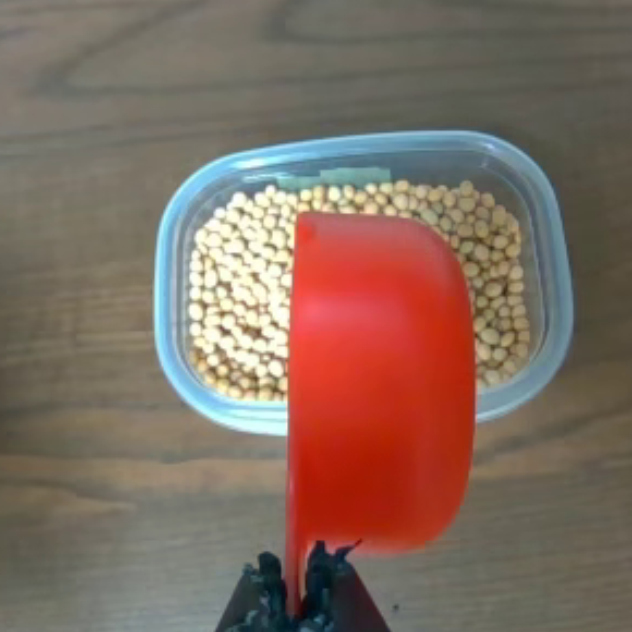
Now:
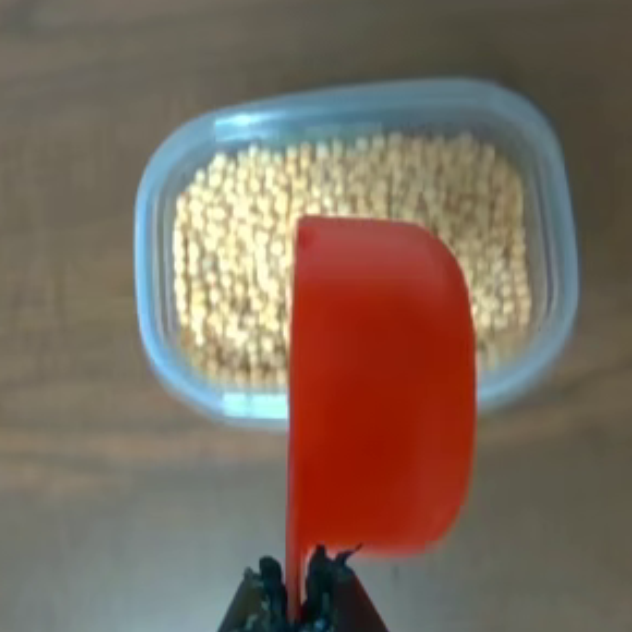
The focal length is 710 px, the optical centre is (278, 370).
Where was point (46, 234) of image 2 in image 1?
[68, 271]
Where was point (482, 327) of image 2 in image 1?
[482, 359]
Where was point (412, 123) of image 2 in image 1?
[418, 170]
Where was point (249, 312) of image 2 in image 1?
[260, 338]
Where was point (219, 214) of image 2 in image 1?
[235, 248]
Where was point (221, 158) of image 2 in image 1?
[239, 196]
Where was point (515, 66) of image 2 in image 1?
[512, 134]
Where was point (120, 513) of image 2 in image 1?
[121, 541]
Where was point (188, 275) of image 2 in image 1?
[204, 302]
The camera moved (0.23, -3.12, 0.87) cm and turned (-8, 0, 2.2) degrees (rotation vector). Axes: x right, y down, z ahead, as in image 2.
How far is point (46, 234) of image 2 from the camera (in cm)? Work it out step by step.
Same point in image 1: (68, 271)
Lens distortion: small
With the camera's turn undone = (68, 271) rotated by (8, 0, -2.2) degrees = (56, 176)
Parallax in y = 176 − 234 = -58 px
Pixels from centre = 176 − 370 = -194 px
Depth = (focal length × move down − pixels from centre × move ahead) / parallax = (710 × (-3.12) − (-194) × 0.87) / (-58) = (-2215.2 − (-168.78)) / (-58) = -2046.42 / (-58) = 35.3 cm
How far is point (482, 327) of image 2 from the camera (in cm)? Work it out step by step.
Same point in image 1: (482, 359)
Lens distortion: small
With the camera's turn undone = (482, 359) rotated by (8, 0, -2.2) degrees = (482, 251)
Parallax in y = 251 − 327 = -76 px
Pixels from centre = 251 − 370 = -119 px
Depth = (focal length × move down − pixels from centre × move ahead) / parallax = (710 × (-3.12) − (-119) × 0.87) / (-76) = (-2215.2 − (-103.53)) / (-76) = -2111.67 / (-76) = 27.8 cm
